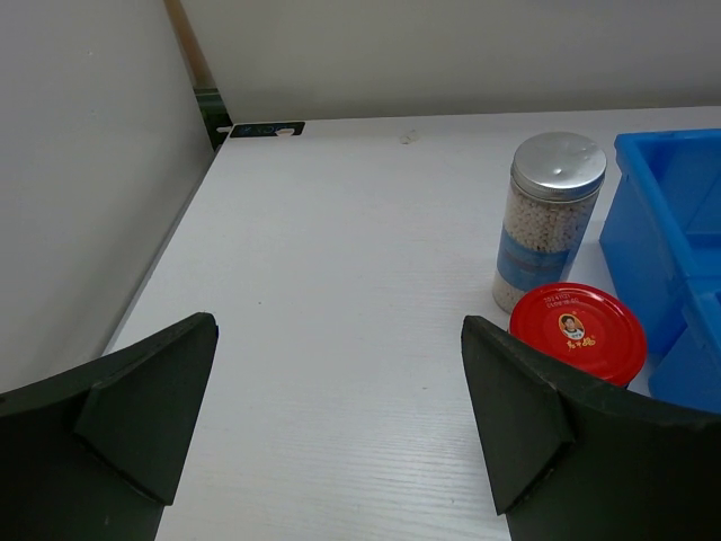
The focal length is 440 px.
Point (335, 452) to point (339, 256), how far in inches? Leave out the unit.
8.0
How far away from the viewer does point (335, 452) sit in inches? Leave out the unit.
13.4
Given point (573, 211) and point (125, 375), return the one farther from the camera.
point (573, 211)
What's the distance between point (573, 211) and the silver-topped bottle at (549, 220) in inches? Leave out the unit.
0.6
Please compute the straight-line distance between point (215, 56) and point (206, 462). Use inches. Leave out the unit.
21.1
